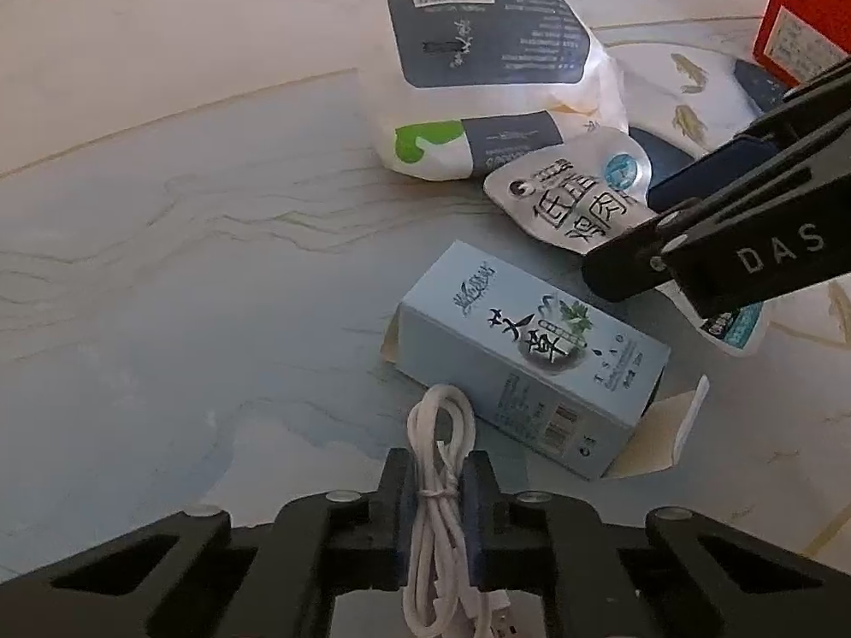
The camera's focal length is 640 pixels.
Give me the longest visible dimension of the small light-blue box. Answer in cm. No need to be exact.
8

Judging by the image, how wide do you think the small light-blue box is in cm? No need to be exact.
4

